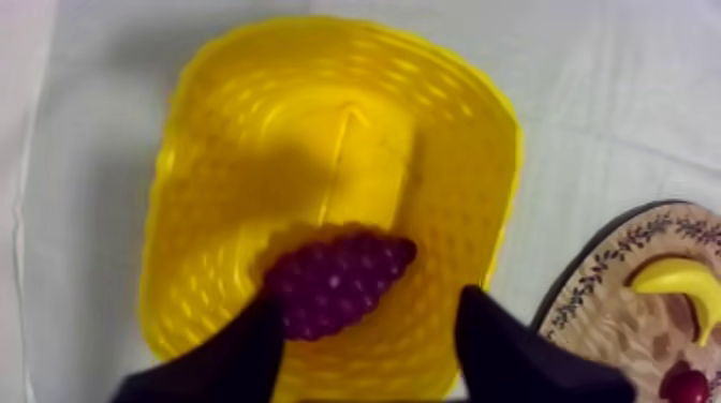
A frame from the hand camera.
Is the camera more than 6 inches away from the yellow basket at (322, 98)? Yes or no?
yes
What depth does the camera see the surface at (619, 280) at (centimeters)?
32.7 centimeters
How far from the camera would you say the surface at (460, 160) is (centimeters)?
27.0 centimeters
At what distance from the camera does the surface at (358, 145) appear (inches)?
12.5 inches
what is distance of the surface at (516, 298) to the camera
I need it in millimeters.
334 millimeters
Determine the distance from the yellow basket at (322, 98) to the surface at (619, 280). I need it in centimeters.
31.1 centimeters
